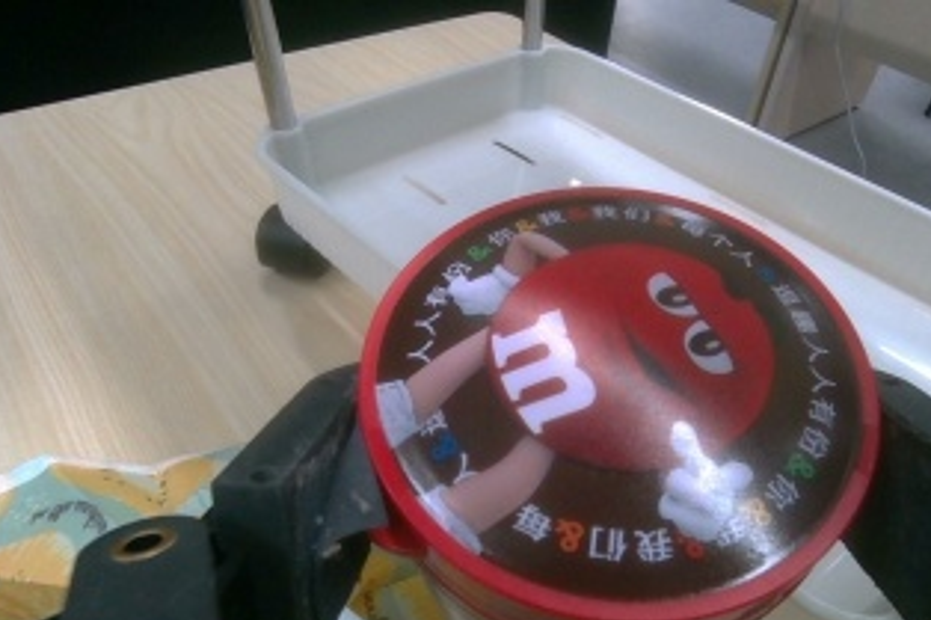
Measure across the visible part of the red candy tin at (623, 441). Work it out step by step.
True size ≈ 6.4 cm
Edges: (454, 229), (761, 614)
Apparent size = √((761 - 454)² + (614 - 229)²) = 492 px
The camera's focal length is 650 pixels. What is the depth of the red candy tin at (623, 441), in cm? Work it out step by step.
Depth = focal length · true size / apparent size = 650 · 6.4 / 492 = 8.5 cm
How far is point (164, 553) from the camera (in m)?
0.060
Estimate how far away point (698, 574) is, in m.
0.068
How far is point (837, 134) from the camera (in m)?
1.916
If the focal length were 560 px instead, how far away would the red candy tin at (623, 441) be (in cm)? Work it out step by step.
Depth = focal length · true size / apparent size = 560 · 6.4 / 492 = 7.3 cm
